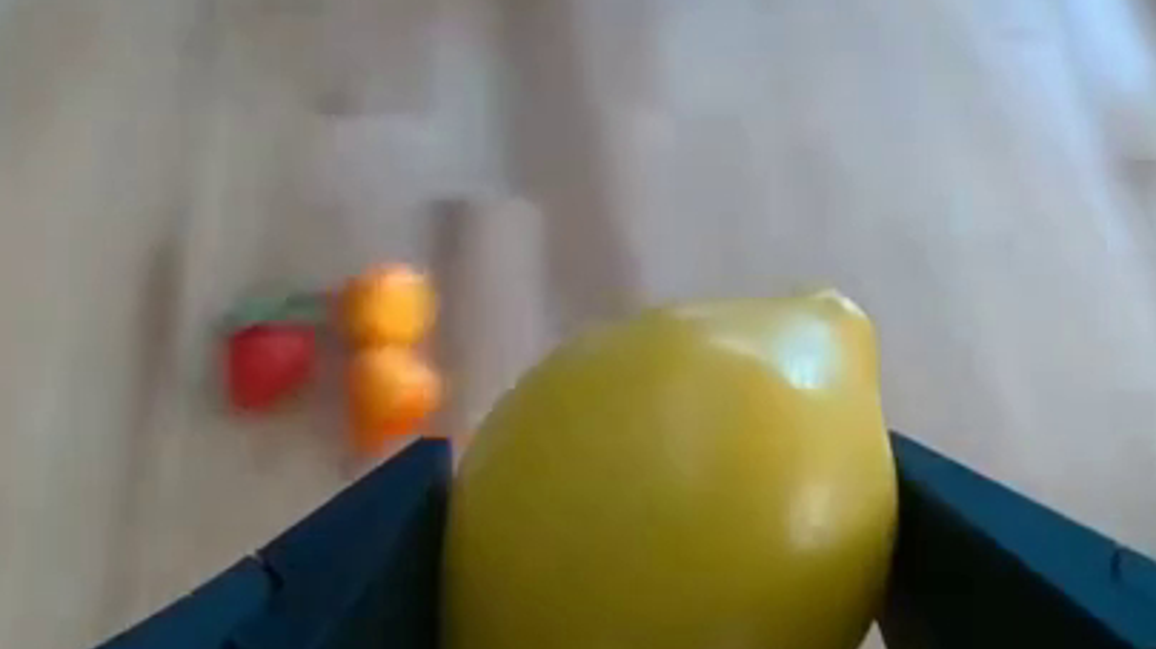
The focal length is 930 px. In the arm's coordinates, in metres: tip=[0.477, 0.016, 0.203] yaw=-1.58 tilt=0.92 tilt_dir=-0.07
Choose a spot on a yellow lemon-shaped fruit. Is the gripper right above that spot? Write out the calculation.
Yellow lemon-shaped fruit: at (662, 544)
Going straight down, the gripper lands at: (668, 464)
Offset right in the picture ≈ -0.006 m
Offset up in the picture ≈ -0.018 m
Picture right, in the arm's axes = (cos(yaw), sin(yaw)) = (cos(-1.58), sin(-1.58)) = (-0.009, -1.000)
Picture up, in the arm's axes = (-sin(yaw), cos(yaw)) = (1.000, -0.009)
Move = offset right * picture right + offset up * picture up = -0.006 * (-0.009, -1.000) + (-0.018) * (1.000, -0.009) = (-0.018, 0.006) m
Goal = tip + move = (0.477, 0.016) + (-0.018, 0.006) = (0.459, 0.022) m
Length of the move = sqrt((-0.018)^2 + 0.006^2) = 0.019 m
Lined up (within 0.02 m)? 0.019 < 0.02, so yes
